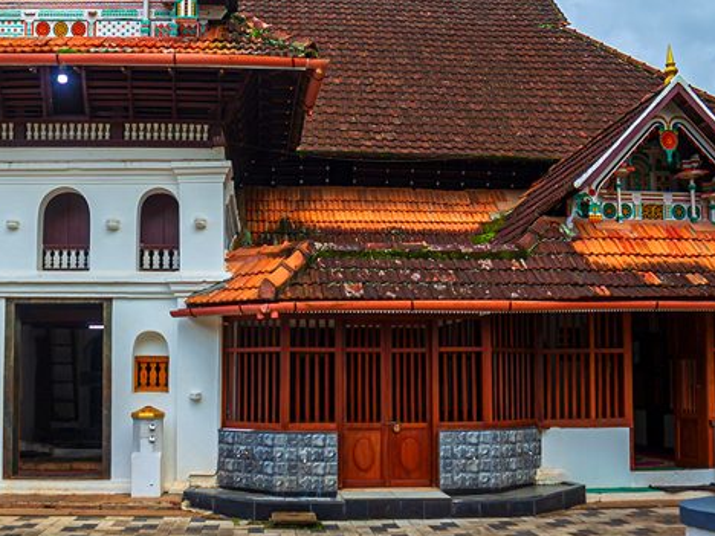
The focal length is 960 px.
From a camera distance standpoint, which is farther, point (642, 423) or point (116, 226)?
point (642, 423)

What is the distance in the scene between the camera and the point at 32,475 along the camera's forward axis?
42.9ft

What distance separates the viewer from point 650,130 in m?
14.2

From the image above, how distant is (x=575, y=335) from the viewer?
46.6 feet

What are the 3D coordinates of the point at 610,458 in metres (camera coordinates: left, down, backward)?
(-3.42, 2.57, -13.93)

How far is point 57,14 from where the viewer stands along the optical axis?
42.1ft

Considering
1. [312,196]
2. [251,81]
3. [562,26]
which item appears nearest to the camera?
[251,81]

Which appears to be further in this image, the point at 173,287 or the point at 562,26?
the point at 562,26

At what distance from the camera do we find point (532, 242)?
13.6 meters

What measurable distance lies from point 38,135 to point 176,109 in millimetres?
1962

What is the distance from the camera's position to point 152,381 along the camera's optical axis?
43.0ft

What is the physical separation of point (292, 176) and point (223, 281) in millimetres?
3584

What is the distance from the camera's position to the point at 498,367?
44.1 feet

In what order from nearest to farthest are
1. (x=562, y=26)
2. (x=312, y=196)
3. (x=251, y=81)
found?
(x=251, y=81)
(x=312, y=196)
(x=562, y=26)

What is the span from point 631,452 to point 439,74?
7679 mm

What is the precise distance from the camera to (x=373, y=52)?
18.4 m

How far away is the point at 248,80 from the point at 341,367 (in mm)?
3992

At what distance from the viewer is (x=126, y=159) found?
1290 cm

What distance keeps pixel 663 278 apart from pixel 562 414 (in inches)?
92.1

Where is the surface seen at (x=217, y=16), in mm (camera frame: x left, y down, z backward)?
(2002, -3598, -13235)

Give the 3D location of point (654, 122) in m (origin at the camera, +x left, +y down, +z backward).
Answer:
(-4.26, -2.14, -14.19)

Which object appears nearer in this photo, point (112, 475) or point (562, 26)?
point (112, 475)

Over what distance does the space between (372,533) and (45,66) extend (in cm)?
699
